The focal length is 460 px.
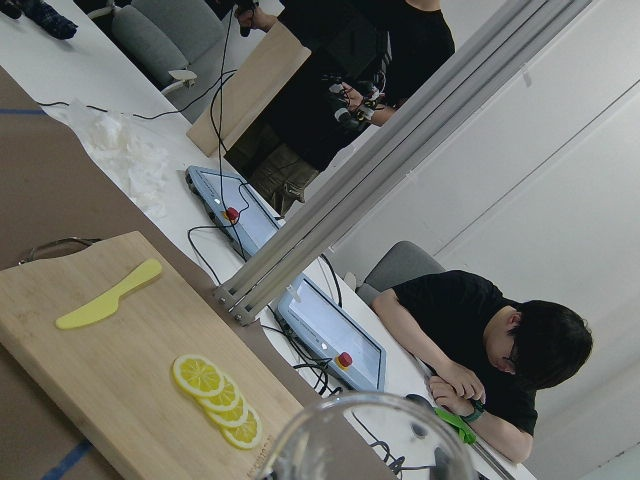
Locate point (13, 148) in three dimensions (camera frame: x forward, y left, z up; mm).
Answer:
(574, 383, 112)

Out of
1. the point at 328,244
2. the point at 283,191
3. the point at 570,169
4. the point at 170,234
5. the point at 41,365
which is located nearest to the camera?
the point at 41,365

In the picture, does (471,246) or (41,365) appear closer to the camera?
(41,365)

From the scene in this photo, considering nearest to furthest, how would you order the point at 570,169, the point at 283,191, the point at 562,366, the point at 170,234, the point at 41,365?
the point at 41,365 < the point at 170,234 < the point at 562,366 < the point at 283,191 < the point at 570,169

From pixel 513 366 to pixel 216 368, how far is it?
960 mm

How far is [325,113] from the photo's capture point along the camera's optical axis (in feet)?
4.985

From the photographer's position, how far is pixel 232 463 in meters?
0.456

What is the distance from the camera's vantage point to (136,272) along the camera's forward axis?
542 mm

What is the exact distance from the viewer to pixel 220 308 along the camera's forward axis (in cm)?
63.4

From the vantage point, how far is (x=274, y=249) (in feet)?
2.011

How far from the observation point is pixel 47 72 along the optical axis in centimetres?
97.1

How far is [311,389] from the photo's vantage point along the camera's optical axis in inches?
26.37

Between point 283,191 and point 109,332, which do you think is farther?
point 283,191

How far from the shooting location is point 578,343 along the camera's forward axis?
1159mm

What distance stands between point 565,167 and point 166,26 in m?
2.076

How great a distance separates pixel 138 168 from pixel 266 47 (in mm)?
508

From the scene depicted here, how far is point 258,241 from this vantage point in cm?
106.6

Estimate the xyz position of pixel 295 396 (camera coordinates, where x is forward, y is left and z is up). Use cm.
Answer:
(62.5, 3.5, -21.4)

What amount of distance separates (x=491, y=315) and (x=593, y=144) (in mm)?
1372

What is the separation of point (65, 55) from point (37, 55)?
9.9 centimetres

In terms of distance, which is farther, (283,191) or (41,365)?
(283,191)

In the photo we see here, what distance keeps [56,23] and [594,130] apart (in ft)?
7.297

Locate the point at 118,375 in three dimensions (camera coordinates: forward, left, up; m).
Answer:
(0.433, 0.190, -0.129)
